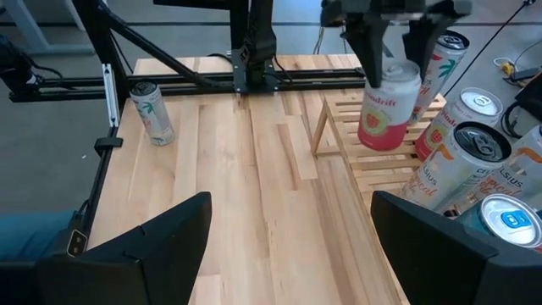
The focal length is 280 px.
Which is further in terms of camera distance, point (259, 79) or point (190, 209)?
point (259, 79)

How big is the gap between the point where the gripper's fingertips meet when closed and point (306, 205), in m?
0.485

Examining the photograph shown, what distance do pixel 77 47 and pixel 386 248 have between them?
2.803m

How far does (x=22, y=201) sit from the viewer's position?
142.6cm

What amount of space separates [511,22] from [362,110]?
4.015 metres

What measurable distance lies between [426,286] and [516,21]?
14.470 feet

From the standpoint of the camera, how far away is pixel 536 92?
1.974 m

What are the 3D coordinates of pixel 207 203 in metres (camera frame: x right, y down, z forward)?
(-0.022, 0.018, 0.100)

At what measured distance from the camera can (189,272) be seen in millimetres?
84

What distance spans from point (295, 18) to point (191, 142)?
262.7 centimetres

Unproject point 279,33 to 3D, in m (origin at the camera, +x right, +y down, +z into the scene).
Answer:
(0.101, -1.168, 2.633)

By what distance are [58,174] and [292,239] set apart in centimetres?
159.8

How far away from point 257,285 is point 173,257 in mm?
455

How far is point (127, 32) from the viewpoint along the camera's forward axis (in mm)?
613

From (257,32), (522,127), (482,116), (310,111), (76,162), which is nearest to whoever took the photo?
(482,116)

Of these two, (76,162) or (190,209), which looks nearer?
(190,209)

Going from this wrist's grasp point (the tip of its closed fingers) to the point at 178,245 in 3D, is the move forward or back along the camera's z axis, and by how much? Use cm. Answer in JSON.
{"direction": "back", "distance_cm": 3.4}

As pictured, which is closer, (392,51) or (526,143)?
(526,143)

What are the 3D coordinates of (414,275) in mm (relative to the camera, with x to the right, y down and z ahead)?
(43, 36, 81)

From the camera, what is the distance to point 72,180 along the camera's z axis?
151.8 centimetres

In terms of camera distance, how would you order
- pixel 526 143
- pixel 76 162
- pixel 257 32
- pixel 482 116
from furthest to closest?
pixel 76 162, pixel 257 32, pixel 482 116, pixel 526 143

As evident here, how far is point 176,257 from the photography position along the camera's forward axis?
0.243 ft

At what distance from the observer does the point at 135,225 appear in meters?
0.532

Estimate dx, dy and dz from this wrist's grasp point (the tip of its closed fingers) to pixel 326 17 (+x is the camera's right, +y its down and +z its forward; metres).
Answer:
(0.056, -0.176, 0.204)

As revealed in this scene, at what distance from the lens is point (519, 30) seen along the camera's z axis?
9.704ft

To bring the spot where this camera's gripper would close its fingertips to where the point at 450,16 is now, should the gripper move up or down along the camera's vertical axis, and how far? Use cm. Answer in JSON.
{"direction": "up", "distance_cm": 18.5}

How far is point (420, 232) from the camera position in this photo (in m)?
0.077
